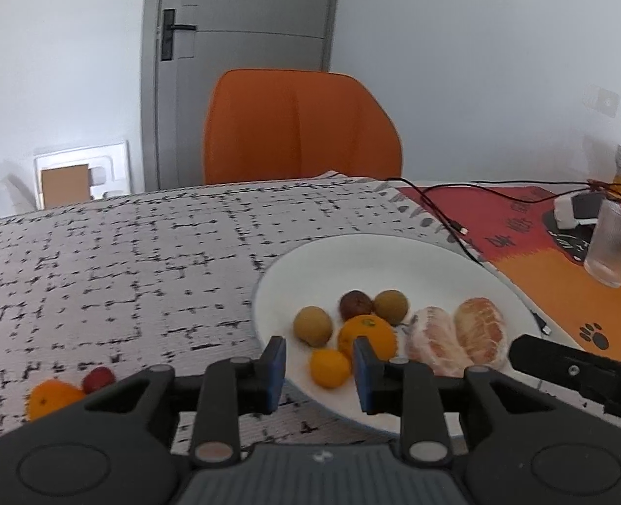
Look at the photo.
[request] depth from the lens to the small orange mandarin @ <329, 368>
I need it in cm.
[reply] Roughly 21 centimeters.
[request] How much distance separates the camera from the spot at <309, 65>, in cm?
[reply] Looks like 160 centimeters.
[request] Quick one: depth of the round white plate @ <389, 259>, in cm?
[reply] It's 31 centimeters away.
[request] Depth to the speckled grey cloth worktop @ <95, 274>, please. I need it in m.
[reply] The speckled grey cloth worktop @ <95, 274> sits about 0.29 meters away.
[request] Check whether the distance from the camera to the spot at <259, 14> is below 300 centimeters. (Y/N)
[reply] Y
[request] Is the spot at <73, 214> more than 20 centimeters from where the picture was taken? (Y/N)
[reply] Y
